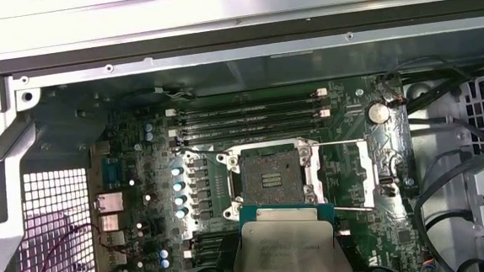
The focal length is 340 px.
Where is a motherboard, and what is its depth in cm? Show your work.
Location: (180, 163)
Endpoints: (98, 193), (415, 178)
Apparent span = √((415 - 98)² + (193 - 178)²) = 317 px
Actual span ≈ 30.3 cm
Distance = focal length × actual span / apparent span = 340 × 30.3 / 317 = 32.5 cm
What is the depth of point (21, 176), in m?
0.207
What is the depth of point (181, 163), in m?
0.332
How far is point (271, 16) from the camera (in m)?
0.363
